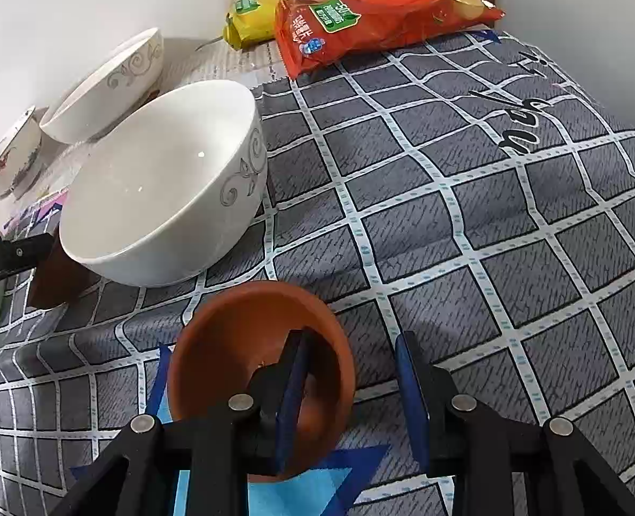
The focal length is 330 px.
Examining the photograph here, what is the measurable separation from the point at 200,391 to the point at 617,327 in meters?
0.174

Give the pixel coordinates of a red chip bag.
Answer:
(376, 11)

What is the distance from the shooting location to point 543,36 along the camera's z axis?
0.286 meters

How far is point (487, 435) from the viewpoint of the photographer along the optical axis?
60 millimetres

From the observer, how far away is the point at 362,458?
10.3 centimetres

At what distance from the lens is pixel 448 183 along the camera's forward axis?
0.448 feet

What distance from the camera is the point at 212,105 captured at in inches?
6.67

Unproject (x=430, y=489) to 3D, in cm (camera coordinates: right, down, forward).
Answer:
(3.7, 8.2, 9.0)

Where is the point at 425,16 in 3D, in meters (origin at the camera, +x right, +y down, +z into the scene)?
(0.083, -0.199, 0.206)

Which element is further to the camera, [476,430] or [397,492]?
[397,492]

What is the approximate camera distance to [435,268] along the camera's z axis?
13.2cm

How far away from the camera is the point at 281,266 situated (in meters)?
0.143

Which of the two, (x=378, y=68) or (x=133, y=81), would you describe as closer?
(x=378, y=68)

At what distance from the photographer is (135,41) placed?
0.346 metres

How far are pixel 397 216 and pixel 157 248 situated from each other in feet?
0.322

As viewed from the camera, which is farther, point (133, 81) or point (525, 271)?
point (133, 81)

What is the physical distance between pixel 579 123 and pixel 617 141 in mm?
30

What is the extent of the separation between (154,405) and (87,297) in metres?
0.103
